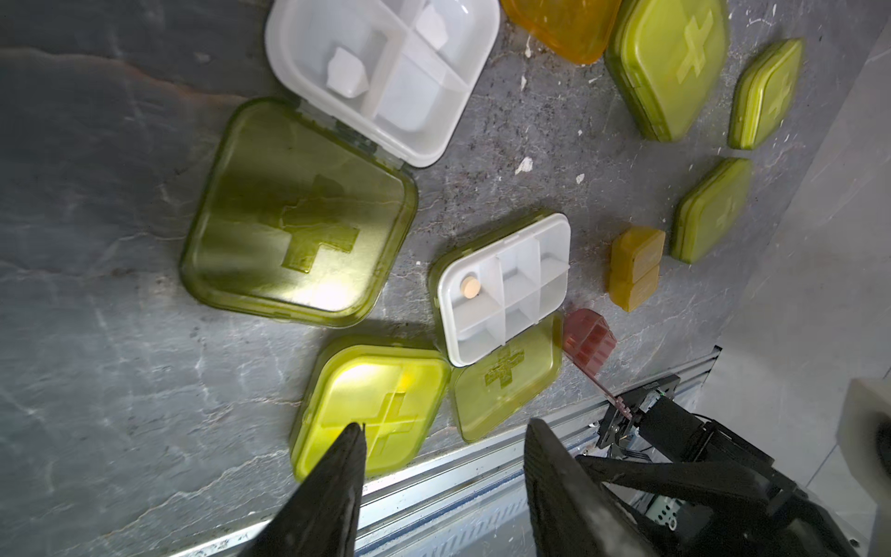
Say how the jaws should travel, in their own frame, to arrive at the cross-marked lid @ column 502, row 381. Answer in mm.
41 mm right; 78 mm down; 99 mm forward
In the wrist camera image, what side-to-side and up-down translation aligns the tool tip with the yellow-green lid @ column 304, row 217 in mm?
53 mm left; 50 mm up
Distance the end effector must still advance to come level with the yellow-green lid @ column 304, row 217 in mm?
52 mm
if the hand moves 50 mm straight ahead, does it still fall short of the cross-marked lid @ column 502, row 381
Yes
